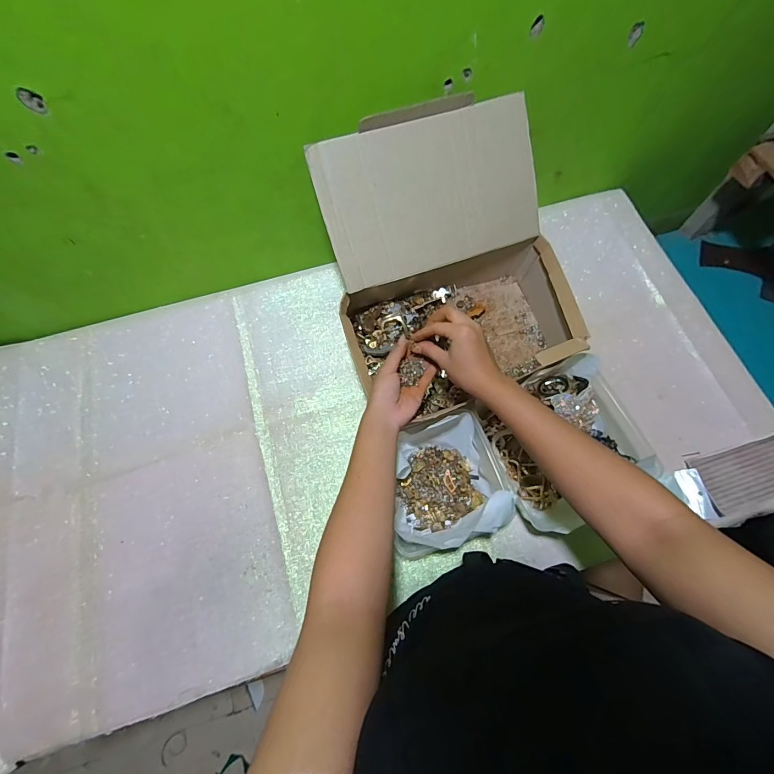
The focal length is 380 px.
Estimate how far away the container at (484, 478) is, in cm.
51.8
